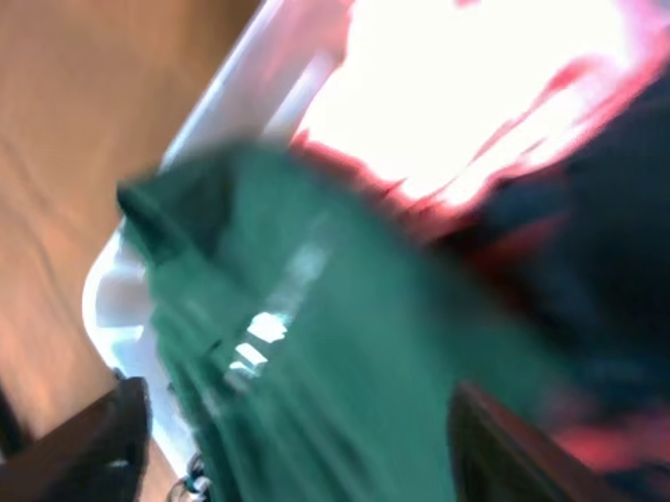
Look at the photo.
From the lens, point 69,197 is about 46.0 cm away.
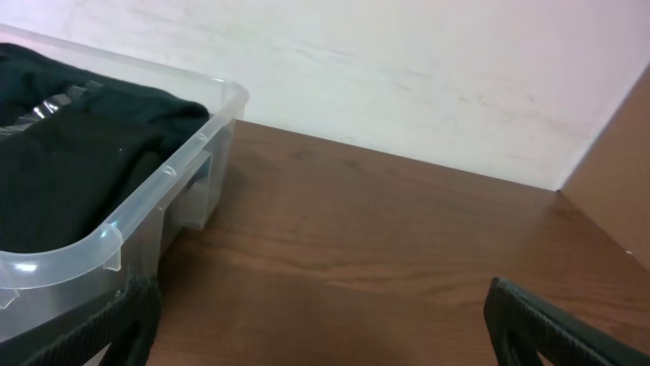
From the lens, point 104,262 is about 13.9 cm away.
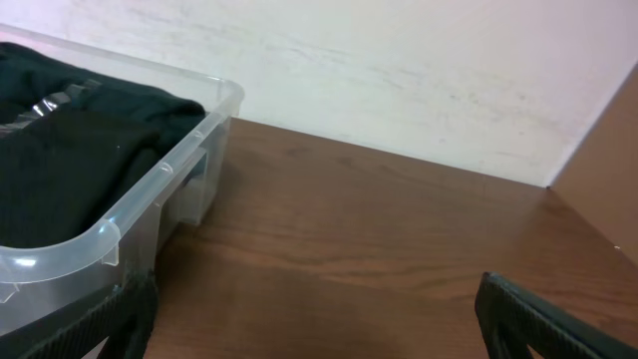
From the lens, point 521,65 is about 56.1 cm away.
